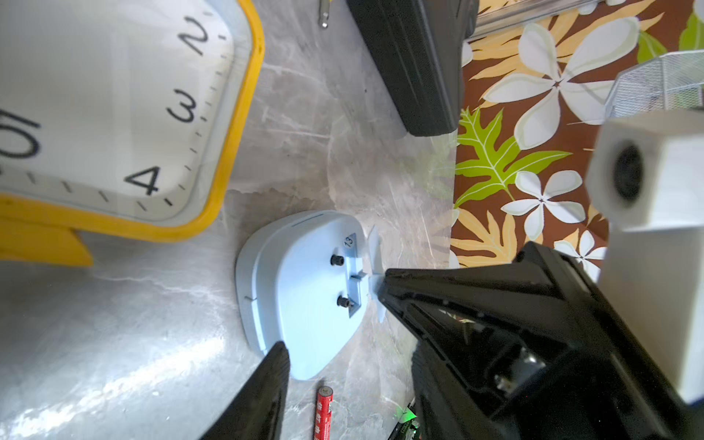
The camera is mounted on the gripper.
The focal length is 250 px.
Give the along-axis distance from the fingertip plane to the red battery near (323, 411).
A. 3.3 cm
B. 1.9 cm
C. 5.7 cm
C
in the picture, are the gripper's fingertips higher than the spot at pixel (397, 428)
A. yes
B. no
A
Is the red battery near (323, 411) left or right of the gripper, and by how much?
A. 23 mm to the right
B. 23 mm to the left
B
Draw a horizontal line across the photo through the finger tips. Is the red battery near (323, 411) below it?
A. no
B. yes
B
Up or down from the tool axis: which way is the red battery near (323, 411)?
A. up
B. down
B
